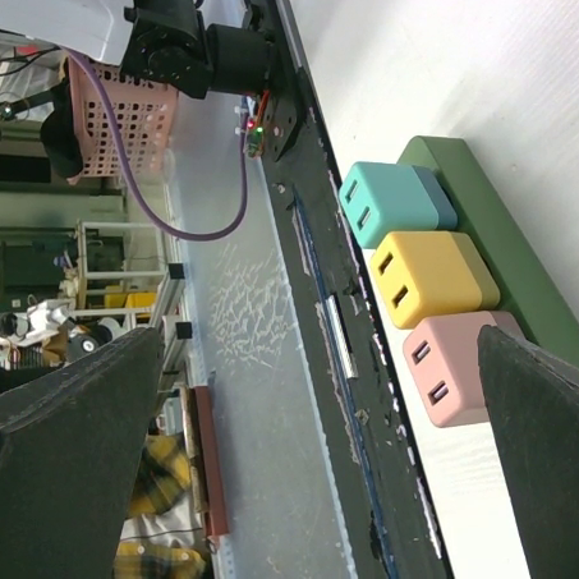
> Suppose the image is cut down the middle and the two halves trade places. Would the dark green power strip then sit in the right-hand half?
no
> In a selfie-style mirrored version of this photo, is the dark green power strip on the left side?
yes
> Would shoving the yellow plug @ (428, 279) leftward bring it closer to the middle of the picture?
yes
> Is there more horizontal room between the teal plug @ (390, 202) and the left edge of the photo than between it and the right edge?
yes
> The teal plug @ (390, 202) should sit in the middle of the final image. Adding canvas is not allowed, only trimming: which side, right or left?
left
